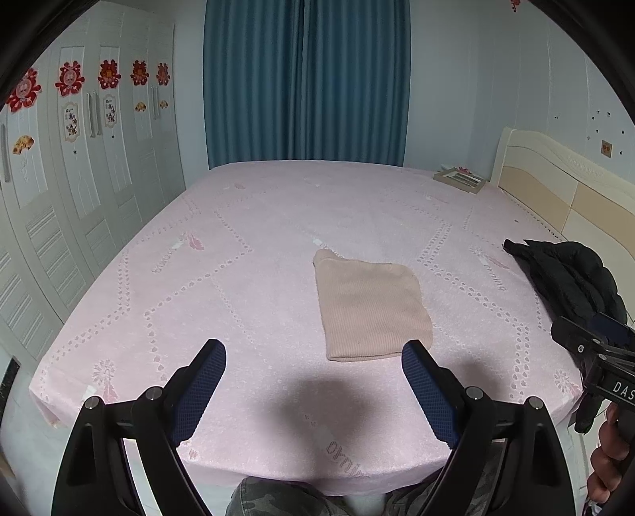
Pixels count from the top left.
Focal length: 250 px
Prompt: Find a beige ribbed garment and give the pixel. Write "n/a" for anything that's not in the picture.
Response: (370, 309)

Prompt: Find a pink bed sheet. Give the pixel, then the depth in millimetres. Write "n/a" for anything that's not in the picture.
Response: (198, 279), 566 millimetres

